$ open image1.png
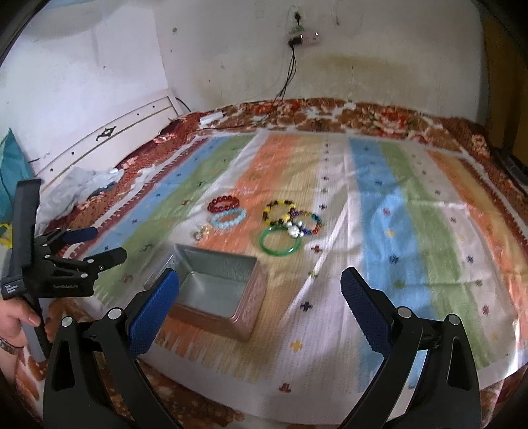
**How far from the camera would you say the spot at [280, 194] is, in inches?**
The depth is 18.6in.

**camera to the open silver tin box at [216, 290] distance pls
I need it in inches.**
Estimated at 11.5in.

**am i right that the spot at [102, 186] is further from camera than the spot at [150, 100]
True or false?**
False

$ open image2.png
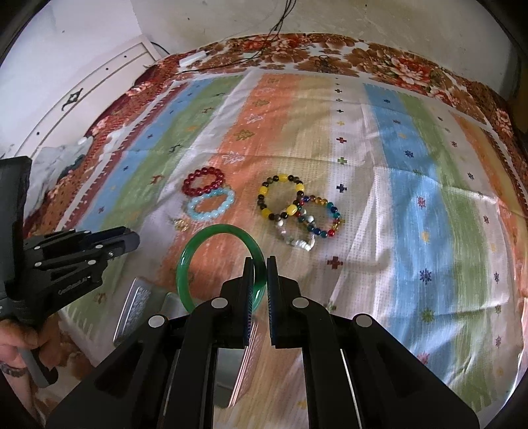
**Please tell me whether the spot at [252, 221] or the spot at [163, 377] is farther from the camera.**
The spot at [252, 221] lies farther out.

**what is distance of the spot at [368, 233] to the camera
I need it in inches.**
I'd estimate 9.7in.

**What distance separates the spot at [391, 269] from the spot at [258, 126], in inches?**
About 14.0in, straight-line.

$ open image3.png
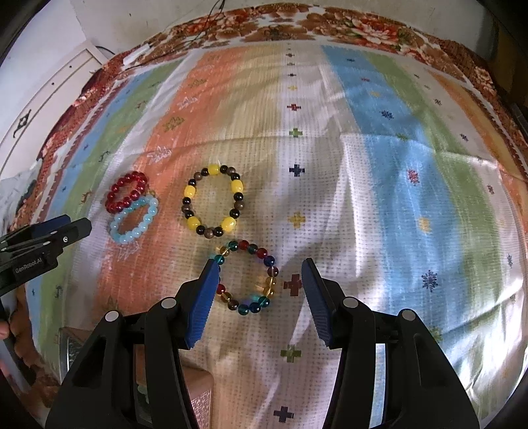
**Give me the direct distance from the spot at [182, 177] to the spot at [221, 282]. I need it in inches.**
Approximately 5.3in.

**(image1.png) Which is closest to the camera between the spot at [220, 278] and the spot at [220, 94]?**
It looks like the spot at [220, 278] is nearer.

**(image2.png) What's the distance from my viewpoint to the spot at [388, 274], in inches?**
Approximately 8.3in.

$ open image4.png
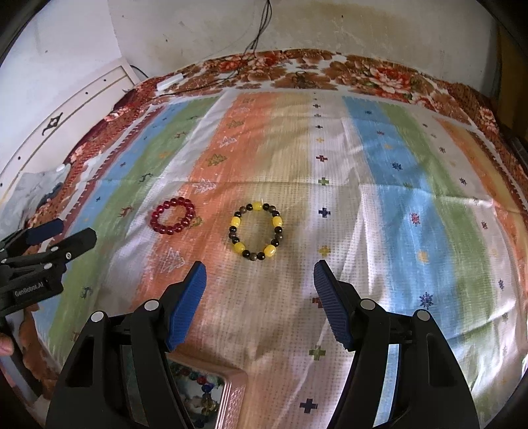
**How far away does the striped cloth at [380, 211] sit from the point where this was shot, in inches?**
I'd say 9.8in.

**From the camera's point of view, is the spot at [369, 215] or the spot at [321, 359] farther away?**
The farther one is the spot at [369, 215].

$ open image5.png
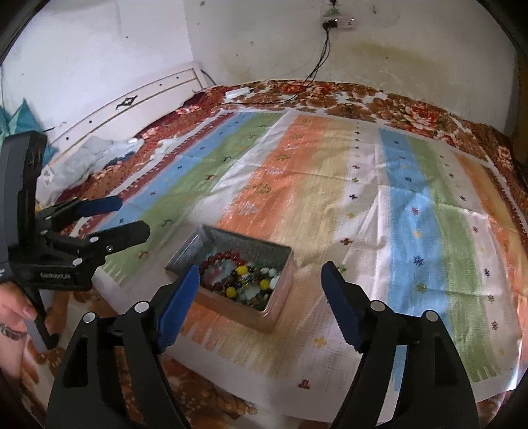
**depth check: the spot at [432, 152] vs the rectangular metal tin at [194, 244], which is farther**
My answer is the spot at [432, 152].

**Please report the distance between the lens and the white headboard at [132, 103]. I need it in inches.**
Estimated at 31.6in.

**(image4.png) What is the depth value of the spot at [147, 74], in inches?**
Depth: 33.5in.

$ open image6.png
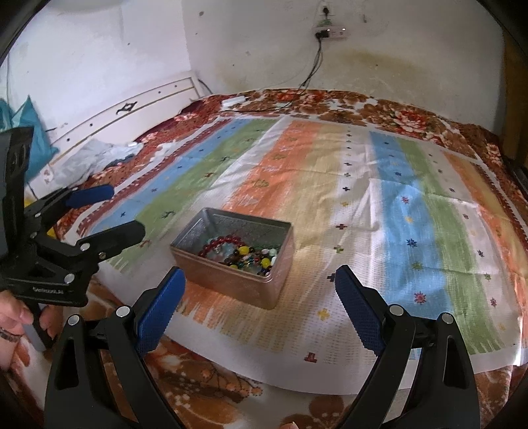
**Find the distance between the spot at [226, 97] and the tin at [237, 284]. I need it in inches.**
Roughly 49.4in.

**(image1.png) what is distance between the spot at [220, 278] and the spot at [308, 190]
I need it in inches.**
Around 11.1in, point to point.

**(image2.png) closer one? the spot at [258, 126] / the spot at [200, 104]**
The spot at [258, 126], it seems.

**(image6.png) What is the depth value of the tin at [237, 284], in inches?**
Roughly 8.6in.

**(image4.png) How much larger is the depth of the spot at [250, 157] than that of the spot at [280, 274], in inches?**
Just about 5.2in.

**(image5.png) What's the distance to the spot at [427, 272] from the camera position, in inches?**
Maybe 9.5in.

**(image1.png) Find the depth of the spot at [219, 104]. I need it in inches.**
Maybe 46.2in.

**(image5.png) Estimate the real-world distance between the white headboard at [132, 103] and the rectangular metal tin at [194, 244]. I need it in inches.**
Close to 40.9in.

